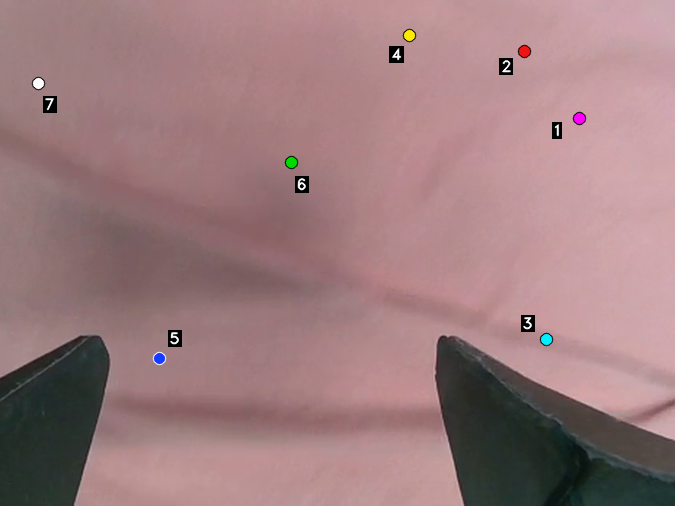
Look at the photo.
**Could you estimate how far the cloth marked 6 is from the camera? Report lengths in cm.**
That's 18.1 cm.

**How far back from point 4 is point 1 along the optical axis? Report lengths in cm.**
Roughly 3.0 cm farther from the camera.

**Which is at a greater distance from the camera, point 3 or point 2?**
Point 3 is further away.

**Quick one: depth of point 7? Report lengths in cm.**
It's roughly 15.1 cm from the lens.

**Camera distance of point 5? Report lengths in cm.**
It's 19.1 cm away.

